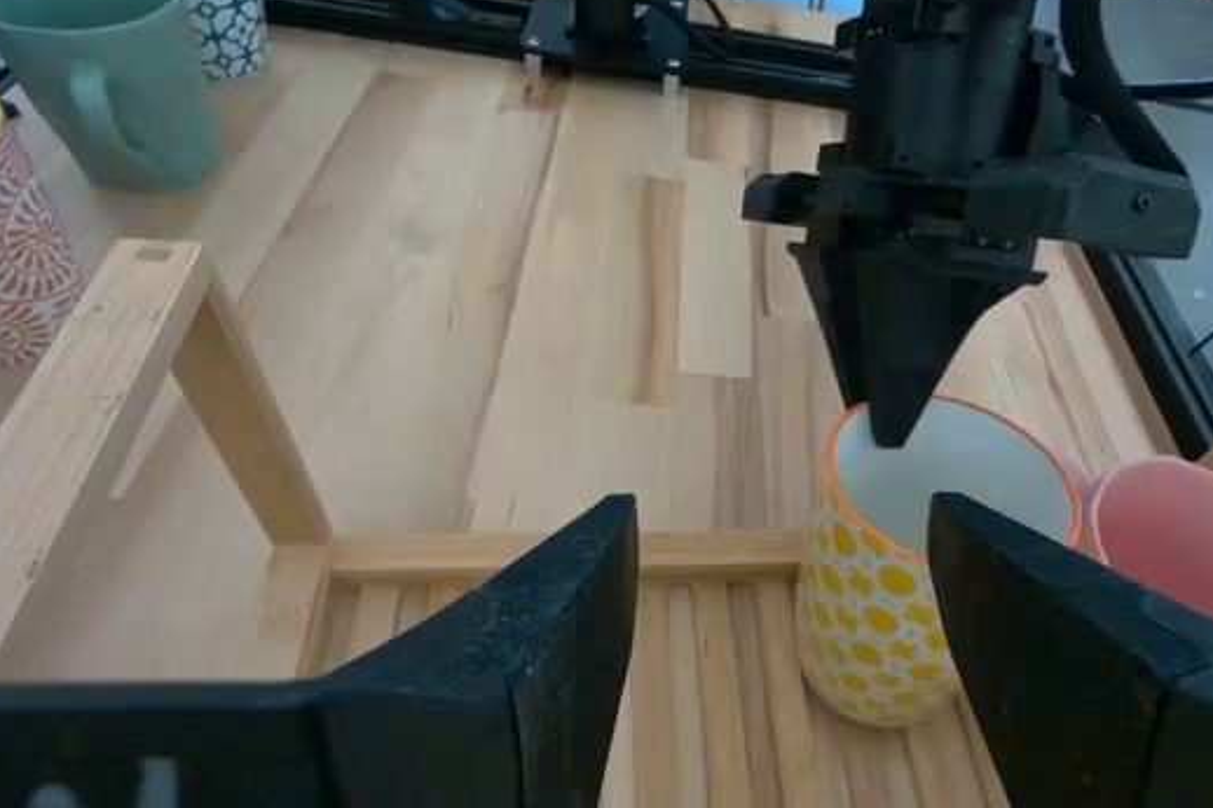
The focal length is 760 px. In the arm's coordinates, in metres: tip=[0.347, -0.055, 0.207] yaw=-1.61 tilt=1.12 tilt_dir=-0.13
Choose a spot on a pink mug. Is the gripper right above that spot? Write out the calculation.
Pink mug: pixel (1181, 528)
Where the gripper would land: below the picture
Gap right in the picture ≈ 0.196 m
Gap up in the picture ≈ 0.104 m
Picture right, in the arm's axes = (cos(yaw), sin(yaw)) = (cos(-1.61), sin(-1.61)) = (-0.039, -0.999)
Picture up, in the arm's axes = (-sin(yaw), cos(yaw)) = (0.999, -0.039)
Move = gap right × picture right + gap up × picture up = 0.196 × (-0.039, -0.999) + 0.104 × (0.999, -0.039) = (0.096, -0.200) m
Target = tip + move = (0.347, -0.055) + (0.096, -0.200) = (0.443, -0.255) m
Distance to move = √(0.096² + (-0.200)²) = 0.222 m
Lined up (within 0.02 m)? 0.222 ≥ 0.02, so no
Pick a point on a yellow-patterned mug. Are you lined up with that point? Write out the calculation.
Yellow-patterned mug: pixel (874, 654)
Where the gripper would land: below the picture
Gap right in the picture ≈ 0.073 m
Gap up in the picture ≈ 0.056 m
Picture right, in the arm's axes = (cos(yaw), sin(yaw)) = (cos(-1.61), sin(-1.61)) = (-0.039, -0.999)
Picture up, in the arm's axes = (-sin(yaw), cos(yaw)) = (0.999, -0.039)
Move = gap right × picture right + gap up × picture up = 0.073 × (-0.039, -0.999) + 0.056 × (0.999, -0.039) = (0.053, -0.075) m
Target = tip + move = (0.347, -0.055) + (0.053, -0.075) = (0.400, -0.130) m
Distance to move = √(0.053² + (-0.075)²) = 0.092 m
Lined up (within 0.02 m)? 0.092 ≥ 0.02, so no
